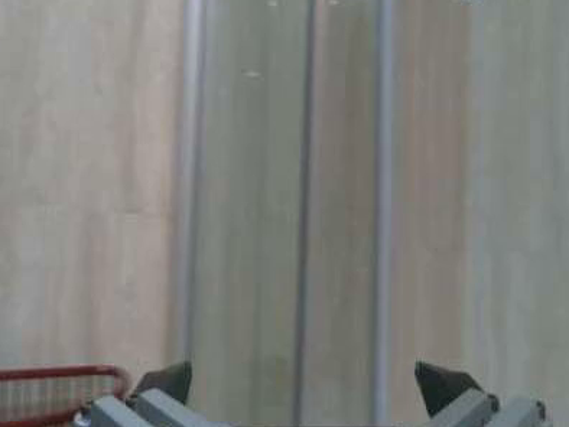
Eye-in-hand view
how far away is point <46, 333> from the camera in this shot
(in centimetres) around 77.9 cm
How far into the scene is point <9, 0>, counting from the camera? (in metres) around 0.774 m
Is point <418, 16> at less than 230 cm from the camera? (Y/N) Y
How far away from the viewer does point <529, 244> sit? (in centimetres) around 120.0 cm
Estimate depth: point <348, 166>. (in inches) around 45.2 in
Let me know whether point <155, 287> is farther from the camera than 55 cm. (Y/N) Y
